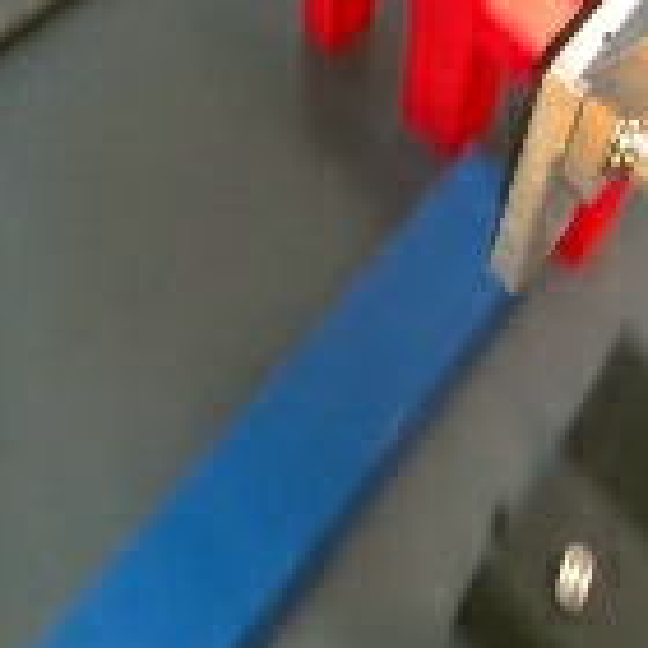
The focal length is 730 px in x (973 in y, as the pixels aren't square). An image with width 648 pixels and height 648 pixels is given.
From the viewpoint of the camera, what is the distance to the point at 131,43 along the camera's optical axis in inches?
13.28

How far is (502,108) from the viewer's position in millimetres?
327

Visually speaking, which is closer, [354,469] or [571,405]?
[354,469]

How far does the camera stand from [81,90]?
32.5cm

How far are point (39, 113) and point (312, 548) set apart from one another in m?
0.202

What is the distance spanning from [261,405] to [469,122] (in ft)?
0.467

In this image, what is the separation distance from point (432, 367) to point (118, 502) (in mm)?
111

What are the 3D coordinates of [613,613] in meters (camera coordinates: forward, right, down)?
(0.234, 0.090, 0.067)

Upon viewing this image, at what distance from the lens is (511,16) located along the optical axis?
9.96 inches

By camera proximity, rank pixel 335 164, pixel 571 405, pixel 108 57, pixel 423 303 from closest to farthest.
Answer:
pixel 423 303 → pixel 571 405 → pixel 335 164 → pixel 108 57

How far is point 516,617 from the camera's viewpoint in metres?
0.198

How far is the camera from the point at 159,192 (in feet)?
0.993

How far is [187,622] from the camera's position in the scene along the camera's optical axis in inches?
7.86

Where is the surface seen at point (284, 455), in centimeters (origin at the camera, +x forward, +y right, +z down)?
(21.9, -1.2, 2.9)

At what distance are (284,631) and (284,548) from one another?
3.7cm

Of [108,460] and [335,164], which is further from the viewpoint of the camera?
[335,164]

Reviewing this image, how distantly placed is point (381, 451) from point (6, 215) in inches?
6.99

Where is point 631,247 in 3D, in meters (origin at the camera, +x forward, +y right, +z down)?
(0.298, 0.126, -0.024)

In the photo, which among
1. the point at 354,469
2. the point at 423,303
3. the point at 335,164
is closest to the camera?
the point at 354,469

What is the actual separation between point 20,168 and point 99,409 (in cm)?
9.8

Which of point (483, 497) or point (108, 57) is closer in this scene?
point (483, 497)

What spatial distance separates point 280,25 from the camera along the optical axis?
0.345 metres

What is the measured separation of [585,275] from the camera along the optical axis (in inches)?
11.49
